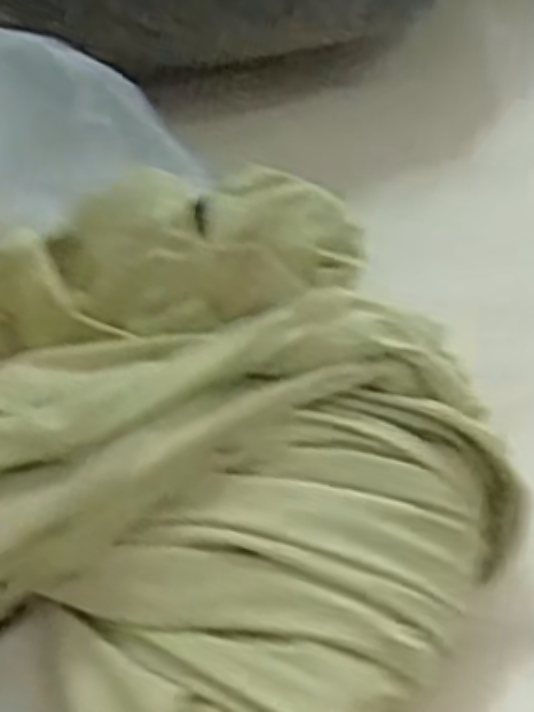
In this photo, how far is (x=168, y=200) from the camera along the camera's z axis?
506mm

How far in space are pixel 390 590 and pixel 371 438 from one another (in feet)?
0.170

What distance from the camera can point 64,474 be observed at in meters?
0.440

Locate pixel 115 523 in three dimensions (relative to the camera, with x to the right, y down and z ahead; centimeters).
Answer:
(-5.4, 5.8, 44.5)

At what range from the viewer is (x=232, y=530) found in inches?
17.04

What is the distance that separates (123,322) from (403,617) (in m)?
0.164

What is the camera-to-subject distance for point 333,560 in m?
0.427

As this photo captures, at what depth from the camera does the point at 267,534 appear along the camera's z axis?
43.0 cm

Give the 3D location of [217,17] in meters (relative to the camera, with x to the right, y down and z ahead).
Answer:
(-0.028, -0.195, 0.695)

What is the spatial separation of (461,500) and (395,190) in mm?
263

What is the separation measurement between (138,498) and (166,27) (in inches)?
13.88

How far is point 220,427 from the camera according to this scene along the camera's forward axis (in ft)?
1.447

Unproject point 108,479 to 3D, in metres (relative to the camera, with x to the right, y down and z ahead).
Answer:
(-0.056, 0.043, 0.441)

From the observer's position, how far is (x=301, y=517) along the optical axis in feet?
1.415

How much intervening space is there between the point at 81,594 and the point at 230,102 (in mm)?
434

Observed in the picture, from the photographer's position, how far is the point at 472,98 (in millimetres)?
962

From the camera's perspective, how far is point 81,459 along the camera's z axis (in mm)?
440

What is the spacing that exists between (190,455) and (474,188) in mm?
310
